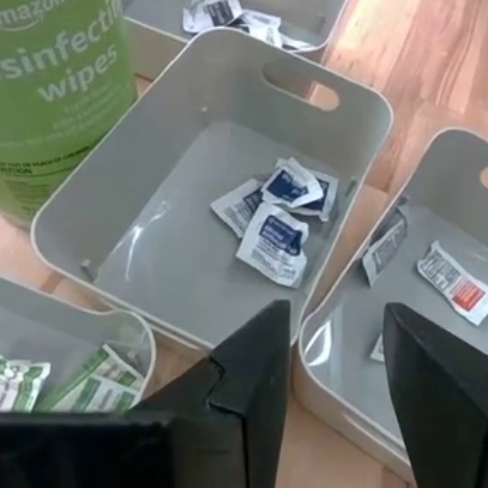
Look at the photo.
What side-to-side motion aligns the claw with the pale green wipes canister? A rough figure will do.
Left by 13 cm
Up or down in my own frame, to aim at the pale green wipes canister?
Up
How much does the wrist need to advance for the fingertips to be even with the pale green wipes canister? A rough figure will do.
10 cm
